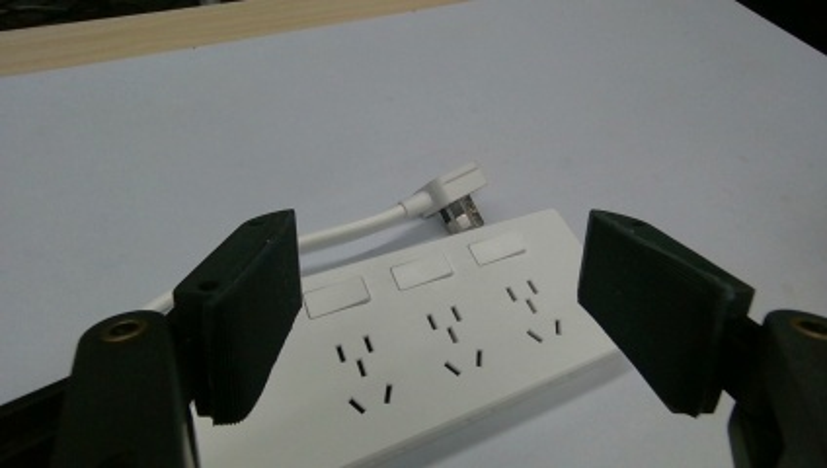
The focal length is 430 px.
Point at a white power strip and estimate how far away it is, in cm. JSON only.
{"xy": [439, 326], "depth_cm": 19.7}
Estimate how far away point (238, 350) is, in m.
0.072
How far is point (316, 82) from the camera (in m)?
0.325
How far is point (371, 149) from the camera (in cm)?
29.2
